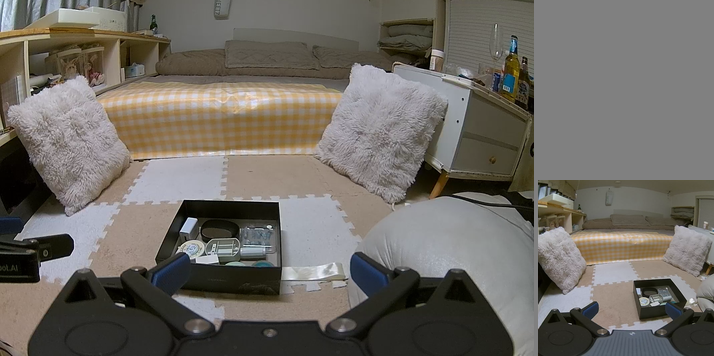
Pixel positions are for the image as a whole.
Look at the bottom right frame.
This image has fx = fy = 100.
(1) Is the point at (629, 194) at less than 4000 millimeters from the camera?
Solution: yes
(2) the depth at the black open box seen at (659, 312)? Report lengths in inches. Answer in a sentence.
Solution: In this image, the depth of the black open box seen at (659, 312) is roughly 13.4 inches.
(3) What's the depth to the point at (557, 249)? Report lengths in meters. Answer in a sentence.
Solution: Looking through the camera, the point at (557, 249) is about 0.437 meters away.
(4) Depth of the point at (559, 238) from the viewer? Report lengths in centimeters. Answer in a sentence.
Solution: The distance from the camera to the point at (559, 238) is 47.2 centimeters.
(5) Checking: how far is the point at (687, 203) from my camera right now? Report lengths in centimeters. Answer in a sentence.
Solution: The point at (687, 203) appears at a camera distance of 146.8 centimeters.
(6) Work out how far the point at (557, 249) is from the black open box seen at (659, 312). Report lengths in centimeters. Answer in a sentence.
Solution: Measured point to point, the point at (557, 249) and the black open box seen at (659, 312) are 56.8 centimeters apart.
